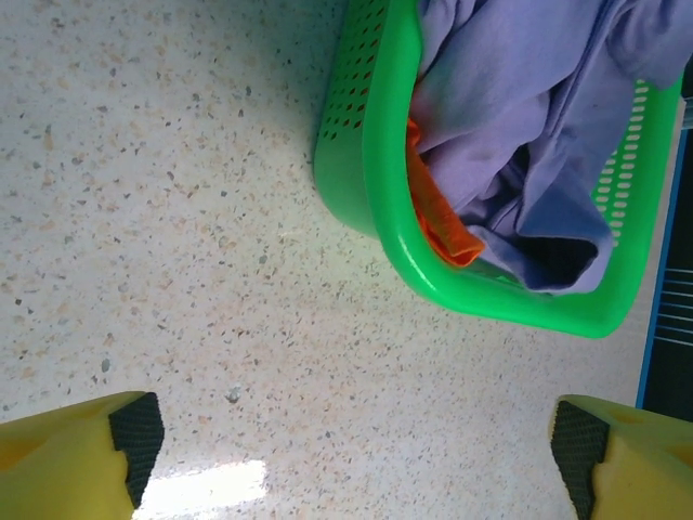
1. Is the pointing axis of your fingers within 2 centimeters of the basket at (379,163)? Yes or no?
No.
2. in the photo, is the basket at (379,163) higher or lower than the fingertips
Higher.
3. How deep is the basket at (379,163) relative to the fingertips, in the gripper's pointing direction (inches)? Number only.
2.8
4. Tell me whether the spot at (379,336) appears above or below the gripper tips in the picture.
Above.
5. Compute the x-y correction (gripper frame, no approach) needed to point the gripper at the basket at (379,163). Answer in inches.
right: 0.3, up: 1.5
